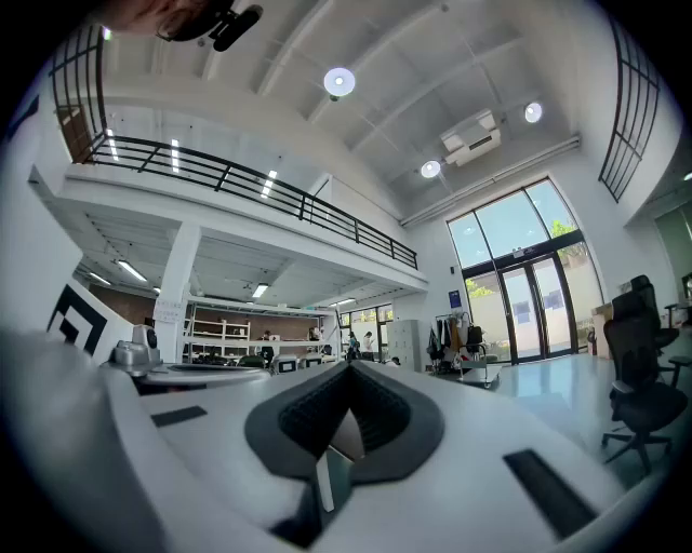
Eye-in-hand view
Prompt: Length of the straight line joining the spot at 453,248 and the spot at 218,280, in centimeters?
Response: 665.7 centimeters

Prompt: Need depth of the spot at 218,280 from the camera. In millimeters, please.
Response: 3660 millimeters

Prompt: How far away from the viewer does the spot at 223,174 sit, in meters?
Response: 1.870 meters

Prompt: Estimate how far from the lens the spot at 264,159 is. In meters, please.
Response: 3.873 meters

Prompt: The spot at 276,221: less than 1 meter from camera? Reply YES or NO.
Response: NO

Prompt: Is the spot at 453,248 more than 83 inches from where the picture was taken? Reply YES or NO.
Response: YES

